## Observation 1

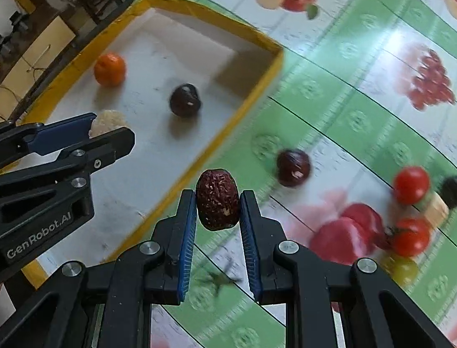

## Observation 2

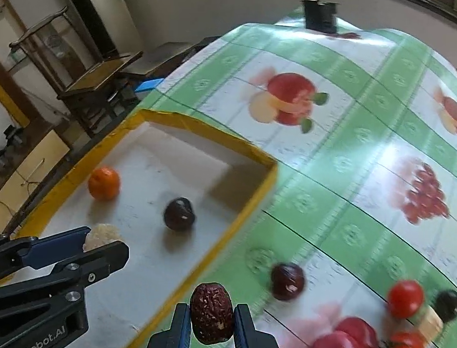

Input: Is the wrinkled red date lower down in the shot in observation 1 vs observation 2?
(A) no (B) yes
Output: (A) no
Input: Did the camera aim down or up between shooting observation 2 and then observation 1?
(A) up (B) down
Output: (B) down
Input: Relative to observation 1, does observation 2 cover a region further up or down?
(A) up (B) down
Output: (A) up
